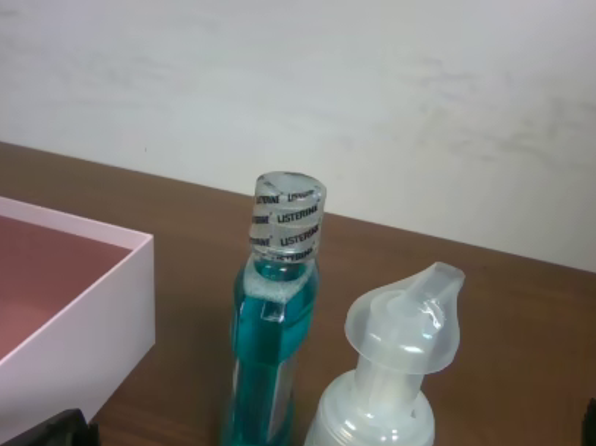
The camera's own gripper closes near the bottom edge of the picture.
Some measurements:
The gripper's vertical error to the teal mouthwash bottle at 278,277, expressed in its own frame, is 2.2 centimetres down.
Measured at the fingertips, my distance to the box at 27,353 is 17.7 centimetres.
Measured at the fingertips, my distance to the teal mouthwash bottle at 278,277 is 11.9 centimetres.
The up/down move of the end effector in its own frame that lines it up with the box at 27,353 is 5.5 centimetres down.
